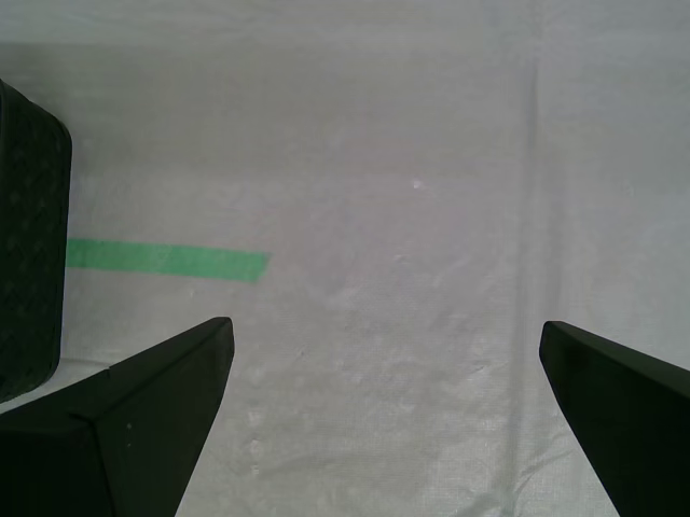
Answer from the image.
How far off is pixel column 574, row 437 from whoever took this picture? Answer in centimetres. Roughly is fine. Around 27 cm
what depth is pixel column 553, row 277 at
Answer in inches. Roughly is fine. Around 11 in
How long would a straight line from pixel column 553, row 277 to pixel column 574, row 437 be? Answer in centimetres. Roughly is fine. Around 10 cm
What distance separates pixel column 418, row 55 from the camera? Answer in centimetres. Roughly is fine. Around 27 cm
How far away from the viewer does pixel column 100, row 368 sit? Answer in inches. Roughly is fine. Around 10 in
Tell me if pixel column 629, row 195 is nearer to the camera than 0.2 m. No
